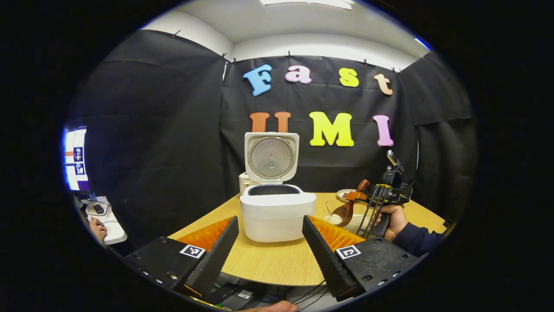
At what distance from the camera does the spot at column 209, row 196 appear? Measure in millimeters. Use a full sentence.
The spot at column 209, row 196 lies at roughly 892 millimeters from the camera.
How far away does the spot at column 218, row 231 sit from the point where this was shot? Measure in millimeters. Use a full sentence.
The estimated depth of the spot at column 218, row 231 from the camera is 102 millimeters.
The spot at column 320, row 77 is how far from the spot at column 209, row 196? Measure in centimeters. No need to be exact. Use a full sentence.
In the real scene, the spot at column 209, row 196 and the spot at column 320, row 77 are separated by 137 centimeters, point to point.
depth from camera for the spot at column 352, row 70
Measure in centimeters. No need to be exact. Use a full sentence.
The distance from the camera to the spot at column 352, row 70 is 85 centimeters.
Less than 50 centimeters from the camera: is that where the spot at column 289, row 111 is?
no
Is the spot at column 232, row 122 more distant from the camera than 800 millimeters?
yes
